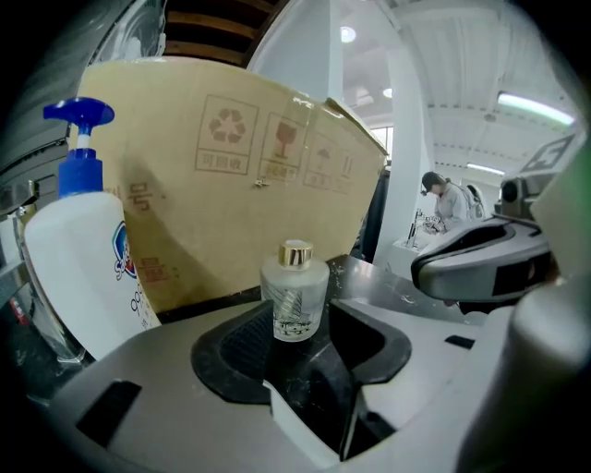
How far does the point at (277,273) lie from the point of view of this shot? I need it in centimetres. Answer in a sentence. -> Relative to the camera, the point at (277,273) sits at a depth of 11.2cm.
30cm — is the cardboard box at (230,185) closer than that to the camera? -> yes
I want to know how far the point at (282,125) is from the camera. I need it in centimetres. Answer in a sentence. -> Measured from the camera, the point at (282,125) is 12.4cm away.
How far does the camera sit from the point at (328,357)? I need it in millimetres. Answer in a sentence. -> Seen from the camera, the point at (328,357) lies at a depth of 105mm.
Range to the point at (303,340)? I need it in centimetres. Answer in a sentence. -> Seen from the camera, the point at (303,340) lies at a depth of 12.4cm.
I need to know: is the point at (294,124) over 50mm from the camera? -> yes
